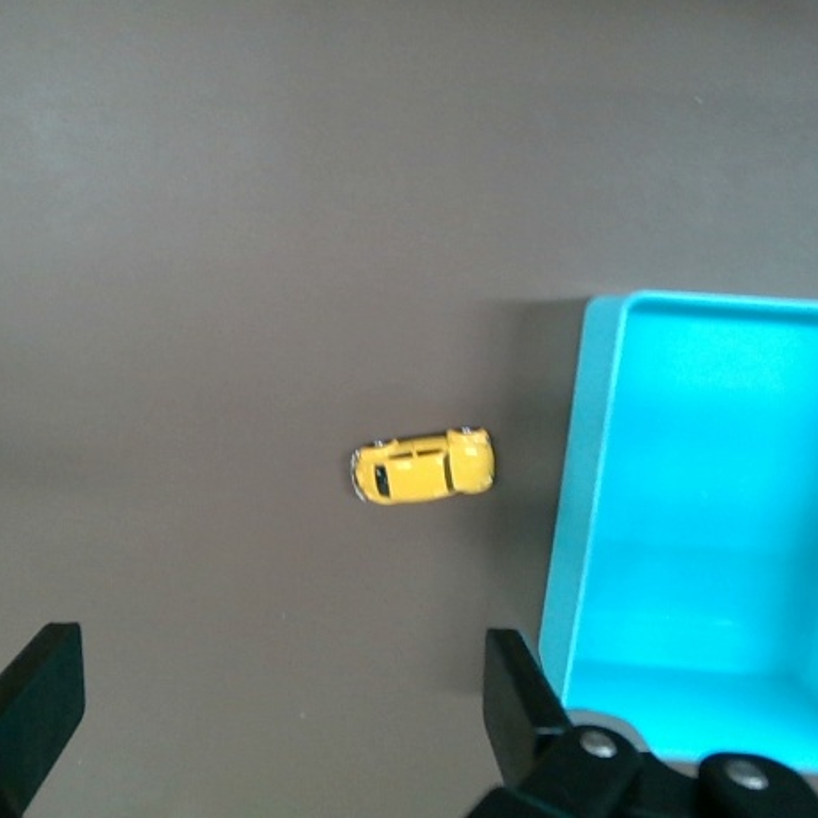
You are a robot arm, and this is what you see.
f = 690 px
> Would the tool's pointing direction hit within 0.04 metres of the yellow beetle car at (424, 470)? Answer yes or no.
No
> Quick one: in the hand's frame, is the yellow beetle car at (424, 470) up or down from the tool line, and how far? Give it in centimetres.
3.6 centimetres down
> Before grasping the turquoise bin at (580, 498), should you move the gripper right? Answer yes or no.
Yes
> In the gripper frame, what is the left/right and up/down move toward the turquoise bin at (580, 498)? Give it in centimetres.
18.0 centimetres right; 4.6 centimetres down
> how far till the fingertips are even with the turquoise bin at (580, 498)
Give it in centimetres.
29.7 centimetres
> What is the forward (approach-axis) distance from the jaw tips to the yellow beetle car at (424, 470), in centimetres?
34.2 centimetres
